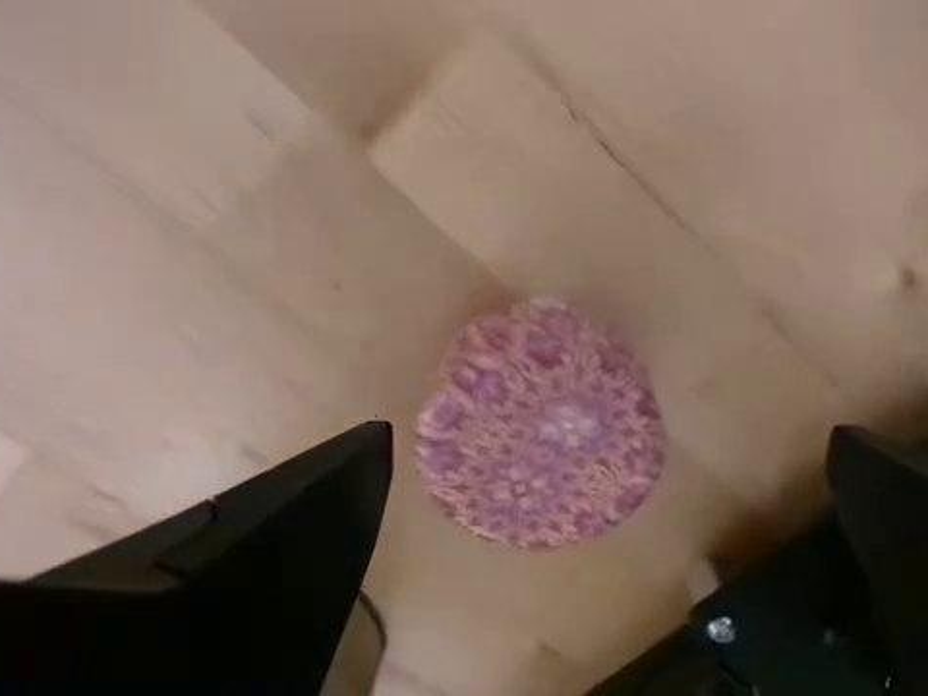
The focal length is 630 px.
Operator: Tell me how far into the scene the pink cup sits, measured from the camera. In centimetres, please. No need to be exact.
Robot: 15
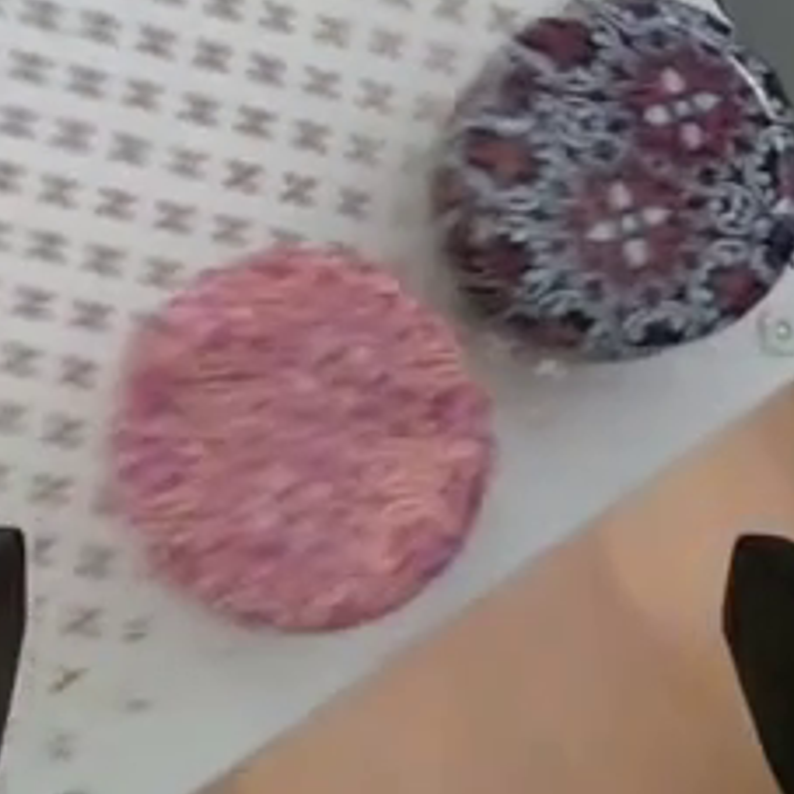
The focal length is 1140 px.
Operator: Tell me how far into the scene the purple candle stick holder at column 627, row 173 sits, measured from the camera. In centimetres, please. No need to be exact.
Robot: 19
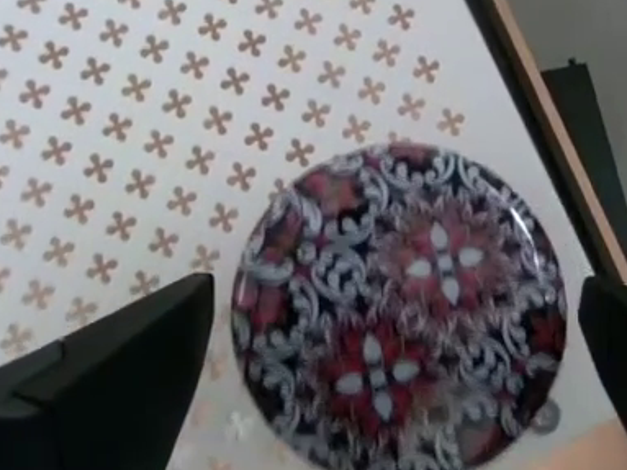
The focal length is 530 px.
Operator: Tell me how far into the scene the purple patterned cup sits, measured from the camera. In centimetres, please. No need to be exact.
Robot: 9
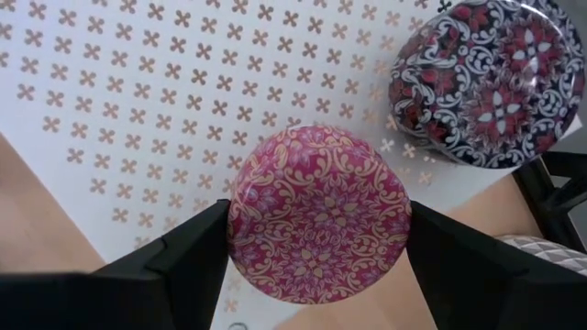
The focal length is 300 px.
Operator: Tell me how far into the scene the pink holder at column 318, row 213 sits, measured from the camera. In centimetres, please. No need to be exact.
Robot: 9
